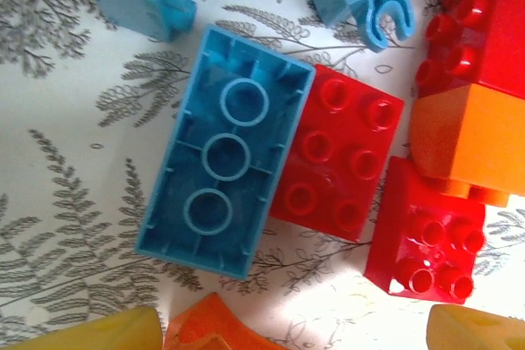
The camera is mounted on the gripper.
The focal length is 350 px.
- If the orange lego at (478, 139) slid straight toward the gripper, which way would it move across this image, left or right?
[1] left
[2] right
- [1] left
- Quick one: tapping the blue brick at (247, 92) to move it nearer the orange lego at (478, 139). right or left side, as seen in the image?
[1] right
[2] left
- [2] left
